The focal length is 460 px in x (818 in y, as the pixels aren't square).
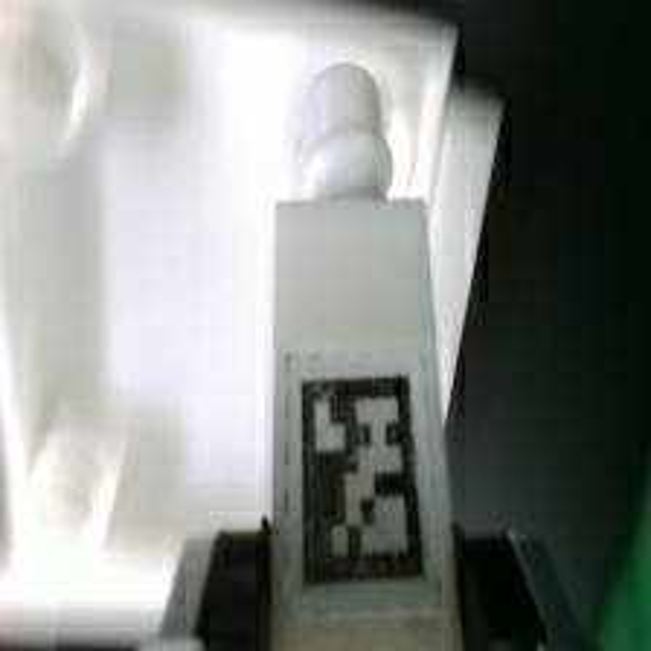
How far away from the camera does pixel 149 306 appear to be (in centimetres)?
21.2

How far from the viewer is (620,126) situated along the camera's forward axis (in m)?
0.22

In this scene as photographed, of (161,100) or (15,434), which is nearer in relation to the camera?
(161,100)

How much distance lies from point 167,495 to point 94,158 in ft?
0.34

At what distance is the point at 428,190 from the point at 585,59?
80 millimetres

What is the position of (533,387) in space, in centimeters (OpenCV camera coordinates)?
(11.4, 2.1, 25.9)

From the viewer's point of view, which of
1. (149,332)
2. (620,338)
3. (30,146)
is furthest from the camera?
(620,338)

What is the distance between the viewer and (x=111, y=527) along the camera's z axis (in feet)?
0.79

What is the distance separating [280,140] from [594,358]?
0.612 feet

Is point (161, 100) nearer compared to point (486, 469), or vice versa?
point (161, 100)

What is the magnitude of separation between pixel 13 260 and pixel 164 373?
68mm

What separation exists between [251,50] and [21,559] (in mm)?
191

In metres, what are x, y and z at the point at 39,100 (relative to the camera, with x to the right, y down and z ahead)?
(-0.115, -0.049, 0.182)

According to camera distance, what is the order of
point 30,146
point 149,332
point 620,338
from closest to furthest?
point 30,146 < point 149,332 < point 620,338

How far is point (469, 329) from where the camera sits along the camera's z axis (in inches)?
9.55

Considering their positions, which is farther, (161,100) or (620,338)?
(620,338)

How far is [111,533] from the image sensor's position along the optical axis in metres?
0.24

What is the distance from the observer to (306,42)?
18.9 centimetres

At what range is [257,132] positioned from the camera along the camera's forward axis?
0.644ft

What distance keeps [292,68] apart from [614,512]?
0.839 feet

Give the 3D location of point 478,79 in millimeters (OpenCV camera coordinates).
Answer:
(65, -60, 204)

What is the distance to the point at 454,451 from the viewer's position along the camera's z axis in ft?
0.87

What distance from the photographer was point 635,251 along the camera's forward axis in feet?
0.78
